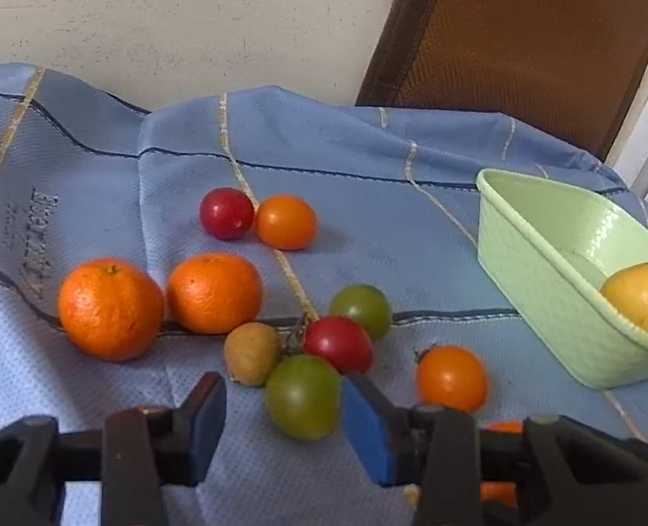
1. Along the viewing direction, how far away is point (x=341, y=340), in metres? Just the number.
0.194
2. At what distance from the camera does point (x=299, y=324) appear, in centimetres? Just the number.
22.8
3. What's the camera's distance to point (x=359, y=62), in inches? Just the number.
17.2
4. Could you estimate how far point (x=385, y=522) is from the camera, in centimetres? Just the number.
16.0
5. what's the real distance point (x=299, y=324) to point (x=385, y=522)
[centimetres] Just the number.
9.6
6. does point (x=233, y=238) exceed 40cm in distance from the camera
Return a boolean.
false
